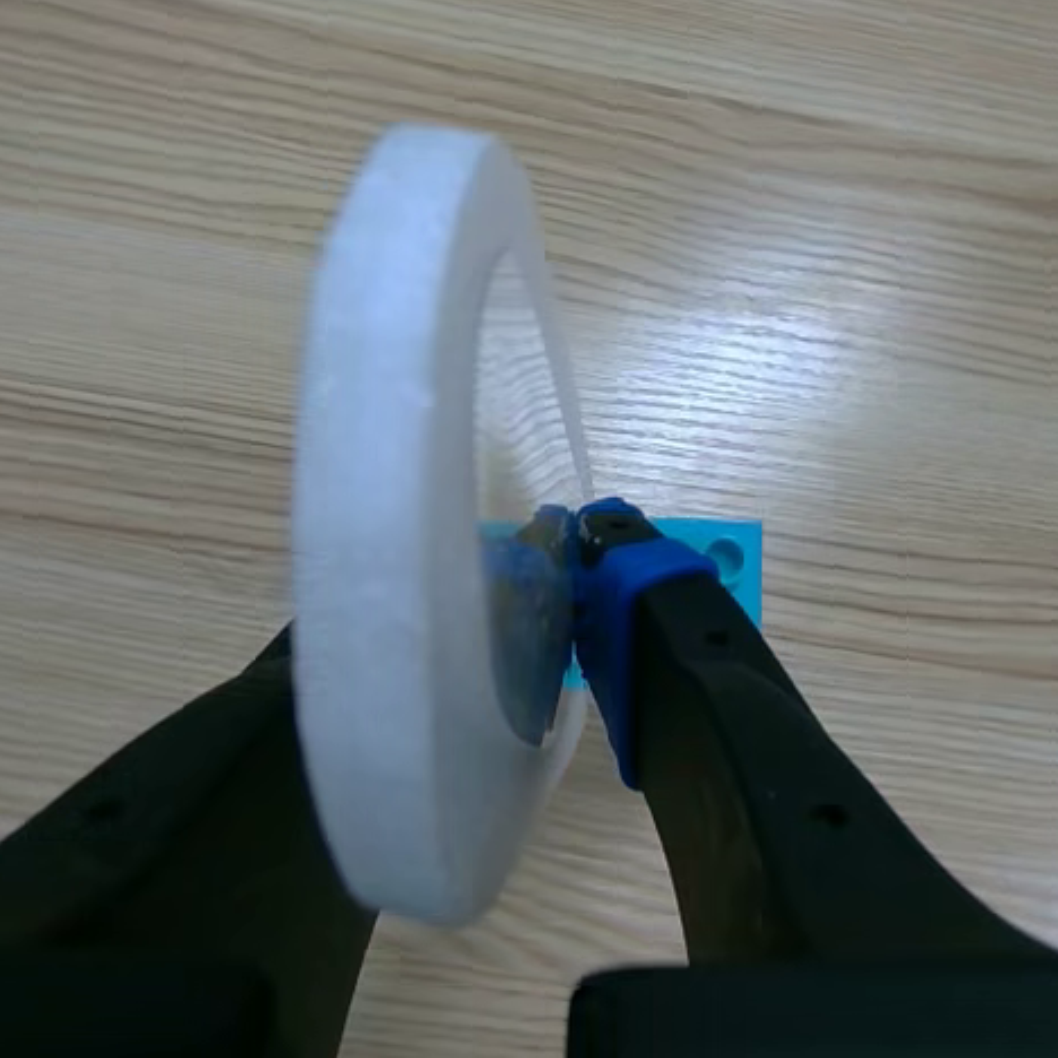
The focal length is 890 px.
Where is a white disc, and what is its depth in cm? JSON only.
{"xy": [428, 787], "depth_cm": 6.7}
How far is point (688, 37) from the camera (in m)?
0.294
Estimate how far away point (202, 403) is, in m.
0.241
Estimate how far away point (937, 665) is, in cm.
24.6
